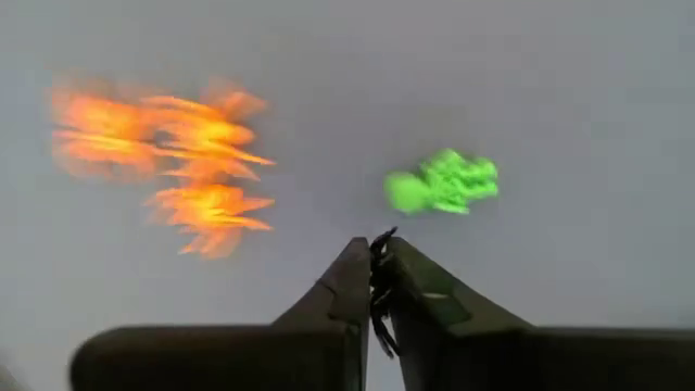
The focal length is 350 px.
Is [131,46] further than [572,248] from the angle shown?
No

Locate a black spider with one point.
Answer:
[376,261]

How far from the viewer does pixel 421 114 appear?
12.0cm

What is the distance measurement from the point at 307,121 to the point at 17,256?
0.400 feet

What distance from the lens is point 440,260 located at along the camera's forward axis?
0.138m

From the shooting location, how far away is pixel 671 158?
5.03 inches

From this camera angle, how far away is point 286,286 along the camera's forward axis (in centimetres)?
14.0

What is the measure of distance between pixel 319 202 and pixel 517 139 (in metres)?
0.074

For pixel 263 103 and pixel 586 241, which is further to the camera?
pixel 586 241

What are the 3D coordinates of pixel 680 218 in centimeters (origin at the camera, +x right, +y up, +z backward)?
(13.0, -0.9, -13.6)

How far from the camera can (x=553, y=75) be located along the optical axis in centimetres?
11.7

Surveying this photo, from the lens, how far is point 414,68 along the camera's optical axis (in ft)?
0.376

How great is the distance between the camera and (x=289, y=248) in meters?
0.134

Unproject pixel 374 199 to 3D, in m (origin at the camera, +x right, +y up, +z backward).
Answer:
(0.010, -0.002, -0.129)

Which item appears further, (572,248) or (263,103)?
(572,248)

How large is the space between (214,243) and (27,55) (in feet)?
0.272

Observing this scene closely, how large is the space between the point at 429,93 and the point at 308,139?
43 millimetres

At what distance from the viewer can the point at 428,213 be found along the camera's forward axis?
131mm
